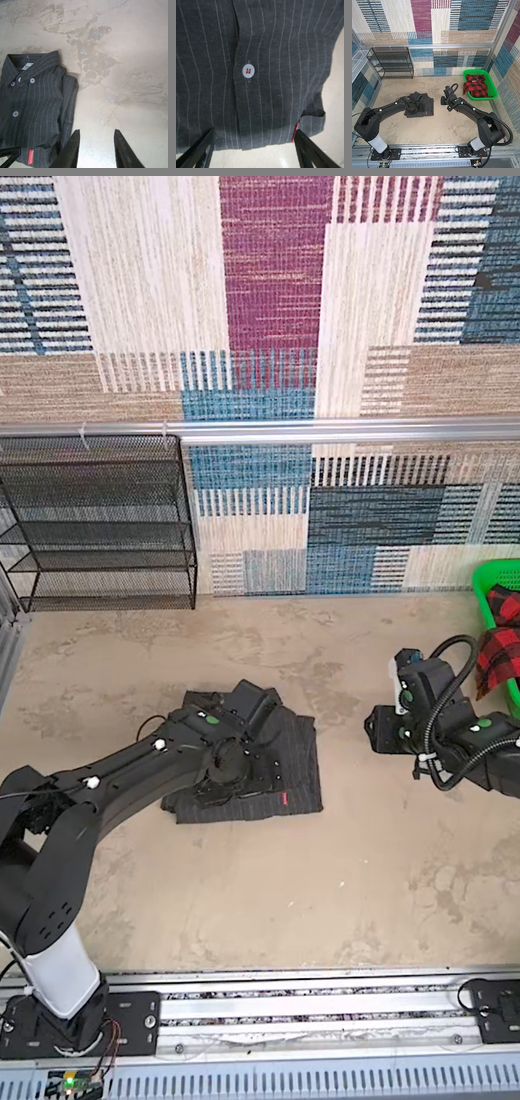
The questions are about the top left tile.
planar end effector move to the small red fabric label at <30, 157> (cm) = 13.0 to the left and 12.0 down
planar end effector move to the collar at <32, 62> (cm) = 17.5 to the left and 1.7 up
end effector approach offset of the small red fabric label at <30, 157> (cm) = 4.5
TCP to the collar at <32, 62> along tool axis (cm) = 19.7
